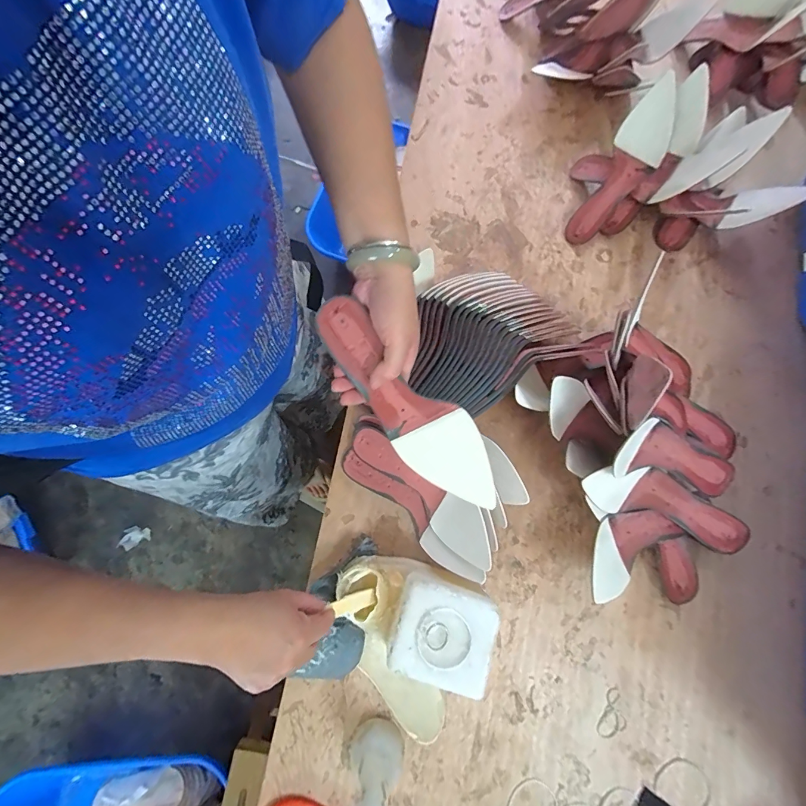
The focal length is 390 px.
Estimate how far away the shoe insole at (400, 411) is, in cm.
40.9
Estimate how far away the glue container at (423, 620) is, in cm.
50.3
